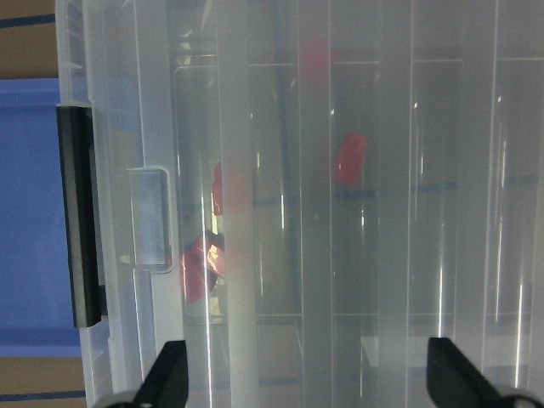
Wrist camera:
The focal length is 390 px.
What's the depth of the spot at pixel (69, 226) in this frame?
roughly 31.2 centimetres

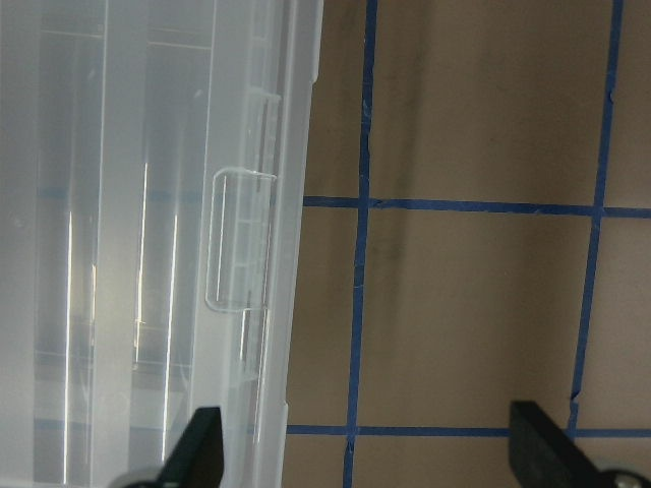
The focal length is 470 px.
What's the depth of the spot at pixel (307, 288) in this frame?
roughly 47.4 centimetres

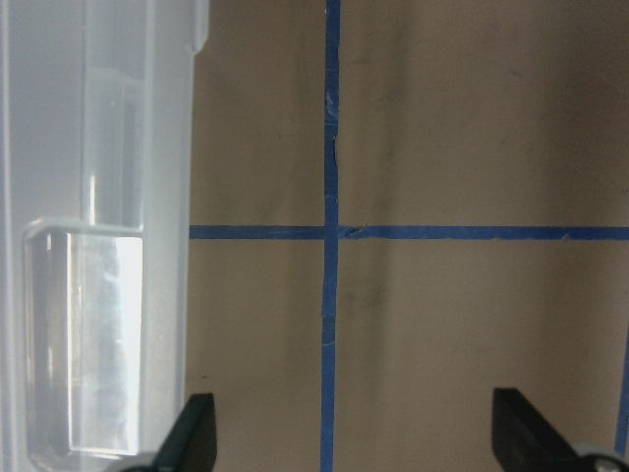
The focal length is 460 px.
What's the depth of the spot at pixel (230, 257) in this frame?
roughly 33.3 centimetres

